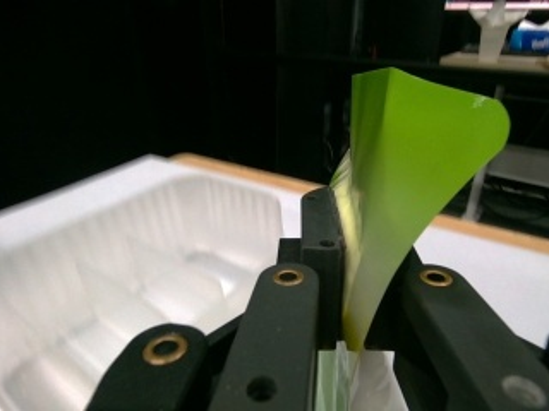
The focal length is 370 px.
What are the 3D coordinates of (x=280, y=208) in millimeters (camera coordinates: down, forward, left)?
(2, 338, -6)

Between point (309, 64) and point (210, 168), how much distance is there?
95.9cm

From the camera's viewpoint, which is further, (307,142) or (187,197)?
(307,142)

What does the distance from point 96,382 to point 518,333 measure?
33.9 cm

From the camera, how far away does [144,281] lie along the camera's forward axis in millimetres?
378

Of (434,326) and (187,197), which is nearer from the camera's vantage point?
(434,326)

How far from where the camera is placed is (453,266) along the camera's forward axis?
0.373m

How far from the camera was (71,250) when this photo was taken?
1.087 ft

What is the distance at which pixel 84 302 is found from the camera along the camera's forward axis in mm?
342

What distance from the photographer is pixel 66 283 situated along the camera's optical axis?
33.1 centimetres

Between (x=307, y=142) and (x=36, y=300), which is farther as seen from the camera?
(x=307, y=142)

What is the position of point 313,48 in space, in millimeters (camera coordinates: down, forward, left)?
(-611, 1440, -153)

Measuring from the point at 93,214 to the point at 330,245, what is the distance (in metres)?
0.311

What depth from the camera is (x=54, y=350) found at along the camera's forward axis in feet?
1.051

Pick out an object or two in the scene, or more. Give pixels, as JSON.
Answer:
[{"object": "pouch", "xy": [414, 184]}, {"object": "tray", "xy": [108, 274]}]

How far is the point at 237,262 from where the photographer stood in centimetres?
39.8

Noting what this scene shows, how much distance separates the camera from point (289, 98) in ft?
4.804

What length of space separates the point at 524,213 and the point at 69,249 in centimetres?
183.4
